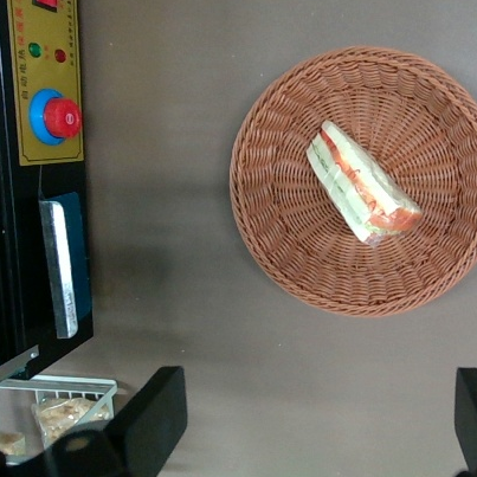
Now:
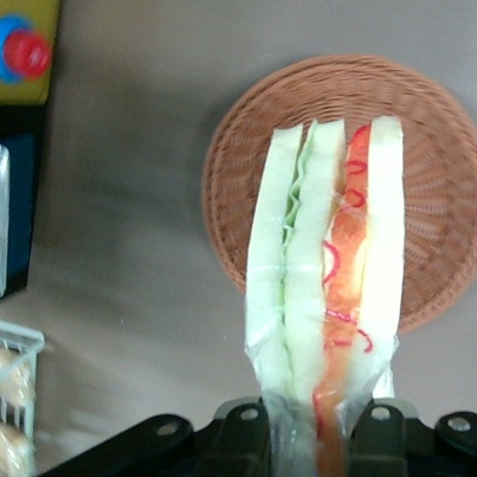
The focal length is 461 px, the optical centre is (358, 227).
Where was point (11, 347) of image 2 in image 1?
[88, 395]
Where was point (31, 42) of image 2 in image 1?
[64, 106]
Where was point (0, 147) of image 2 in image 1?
[53, 202]
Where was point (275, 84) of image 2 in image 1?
[275, 92]
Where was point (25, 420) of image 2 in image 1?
hidden
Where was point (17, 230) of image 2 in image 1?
[77, 277]
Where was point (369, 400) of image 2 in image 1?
on the gripper
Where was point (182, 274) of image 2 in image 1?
[228, 291]
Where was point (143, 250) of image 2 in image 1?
[189, 277]
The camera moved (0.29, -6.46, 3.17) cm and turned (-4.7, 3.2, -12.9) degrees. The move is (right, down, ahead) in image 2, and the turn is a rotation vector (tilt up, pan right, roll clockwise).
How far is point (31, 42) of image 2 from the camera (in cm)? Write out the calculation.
In image 1: (64, 106)
Lens distortion: small
With the camera's turn undone = (64, 106) rotated by (4.7, -3.2, 12.9) degrees = (58, -11)
Parallax in y = -11 − 42 = -53 px
Pixels from centre = -11 − 227 = -238 px
Depth = (focal length × move down − pixels from centre × move ahead) / parallax = (461 × (-6.46) − (-238) × 3.17) / (-53) = (-2978.06 − (-754.46)) / (-53) = -2223.6 / (-53) = 42.0 cm
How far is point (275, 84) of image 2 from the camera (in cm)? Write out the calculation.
In image 1: (275, 92)
Lens distortion: small
With the camera's turn undone = (275, 92) rotated by (4.7, -3.2, 12.9) degrees = (284, 30)
Parallax in y = 30 − 84 = -54 px
Pixels from centre = 30 − 227 = -197 px
Depth = (focal length × move down − pixels from centre × move ahead) / parallax = (461 × (-6.46) − (-197) × 3.17) / (-54) = (-2978.06 − (-624.49)) / (-54) = -2353.57 / (-54) = 43.6 cm
